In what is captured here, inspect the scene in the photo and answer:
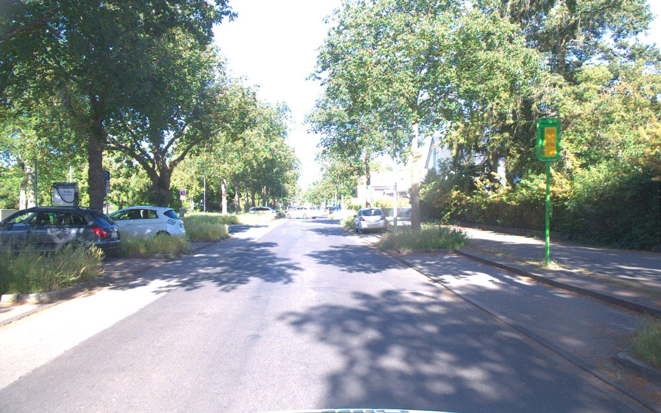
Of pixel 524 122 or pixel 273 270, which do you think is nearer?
pixel 273 270

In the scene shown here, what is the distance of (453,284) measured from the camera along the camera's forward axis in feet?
37.8

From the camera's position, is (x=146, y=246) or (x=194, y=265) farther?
(x=146, y=246)

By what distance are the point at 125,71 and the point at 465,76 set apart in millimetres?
11949

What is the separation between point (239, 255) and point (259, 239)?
8.89 m

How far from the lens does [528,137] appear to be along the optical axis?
32562mm

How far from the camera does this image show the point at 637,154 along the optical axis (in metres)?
15.9

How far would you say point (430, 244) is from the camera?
62.8 ft

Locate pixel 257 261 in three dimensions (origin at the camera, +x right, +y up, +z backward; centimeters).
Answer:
(-224, -158, -1586)

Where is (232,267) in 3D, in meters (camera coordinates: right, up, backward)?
(-2.65, -1.58, -14.30)

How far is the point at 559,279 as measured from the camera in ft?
35.5

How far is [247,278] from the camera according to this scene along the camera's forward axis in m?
11.8

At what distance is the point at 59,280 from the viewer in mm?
10062

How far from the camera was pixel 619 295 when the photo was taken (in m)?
8.68

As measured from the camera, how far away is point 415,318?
311 inches

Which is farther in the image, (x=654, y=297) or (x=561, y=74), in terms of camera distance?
(x=561, y=74)

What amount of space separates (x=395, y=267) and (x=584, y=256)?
493 cm

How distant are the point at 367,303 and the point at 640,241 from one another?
36.8 feet

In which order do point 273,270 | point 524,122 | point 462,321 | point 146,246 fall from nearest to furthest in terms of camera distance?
point 462,321 < point 273,270 < point 146,246 < point 524,122

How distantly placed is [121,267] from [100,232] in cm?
142

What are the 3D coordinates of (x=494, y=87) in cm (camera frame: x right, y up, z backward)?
(547, 378, -1911)

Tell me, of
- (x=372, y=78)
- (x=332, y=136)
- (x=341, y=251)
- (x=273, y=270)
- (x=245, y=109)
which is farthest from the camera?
(x=332, y=136)

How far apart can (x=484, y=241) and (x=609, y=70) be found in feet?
32.1
